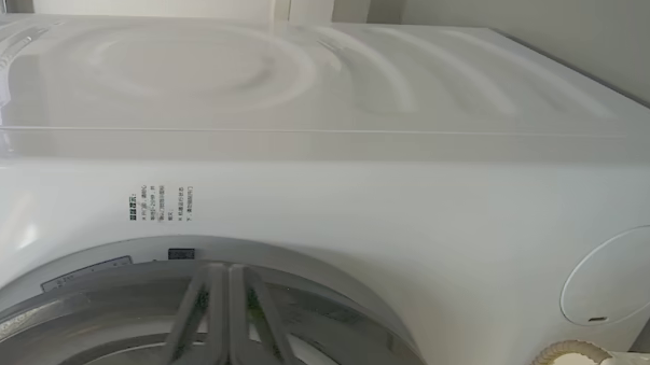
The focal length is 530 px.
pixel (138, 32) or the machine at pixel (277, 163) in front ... the machine at pixel (277, 163)
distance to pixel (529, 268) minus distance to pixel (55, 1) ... -0.500 m
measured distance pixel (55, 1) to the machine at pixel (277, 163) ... 0.847 m
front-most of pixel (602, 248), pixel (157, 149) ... pixel (157, 149)
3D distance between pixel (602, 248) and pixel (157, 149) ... 0.352 m
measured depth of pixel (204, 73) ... 0.464 m
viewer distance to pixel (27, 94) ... 0.389 m
